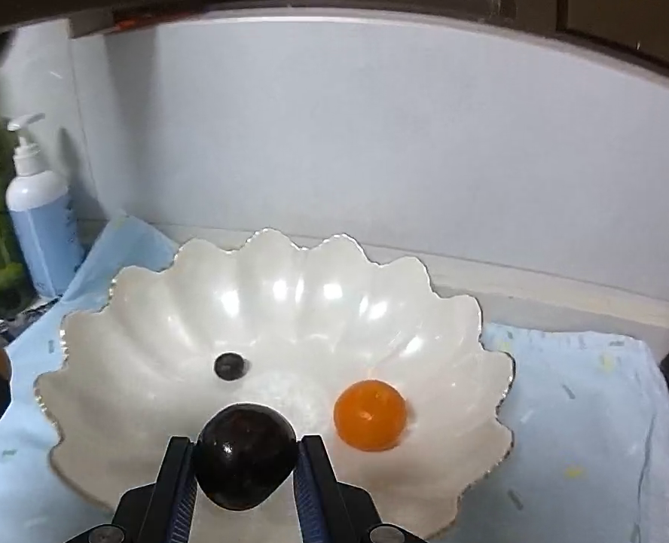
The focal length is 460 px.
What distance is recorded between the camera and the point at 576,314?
1.238 ft

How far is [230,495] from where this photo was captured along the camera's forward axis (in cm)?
10.4

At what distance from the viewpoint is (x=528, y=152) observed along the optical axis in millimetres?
334

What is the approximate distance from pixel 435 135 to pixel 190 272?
0.222 m

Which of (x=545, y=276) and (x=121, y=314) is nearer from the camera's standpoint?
(x=121, y=314)

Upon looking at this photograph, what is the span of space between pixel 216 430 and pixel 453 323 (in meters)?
0.240

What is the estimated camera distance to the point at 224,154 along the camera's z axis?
375 millimetres

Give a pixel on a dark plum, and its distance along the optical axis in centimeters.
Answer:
(248, 458), 10.4 centimeters

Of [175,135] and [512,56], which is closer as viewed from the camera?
[512,56]

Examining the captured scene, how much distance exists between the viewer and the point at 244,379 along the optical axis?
325 millimetres

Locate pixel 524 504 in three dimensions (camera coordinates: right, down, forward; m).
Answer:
(0.128, 0.141, 0.252)

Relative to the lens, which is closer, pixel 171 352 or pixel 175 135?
pixel 171 352

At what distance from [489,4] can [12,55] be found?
18.28 inches

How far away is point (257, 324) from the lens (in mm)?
368

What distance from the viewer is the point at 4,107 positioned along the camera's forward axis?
364 mm

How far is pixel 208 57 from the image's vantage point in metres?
0.331

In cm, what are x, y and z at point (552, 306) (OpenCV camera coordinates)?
(19.5, 2.6, 37.9)

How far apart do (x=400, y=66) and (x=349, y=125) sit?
0.062m
